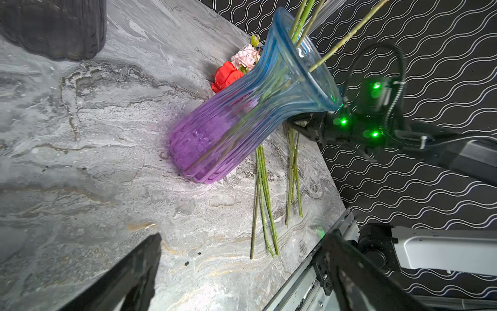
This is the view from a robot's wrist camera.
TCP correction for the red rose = 3.6 cm to the left, 4.8 cm up.
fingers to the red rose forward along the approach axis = 34.6 cm.
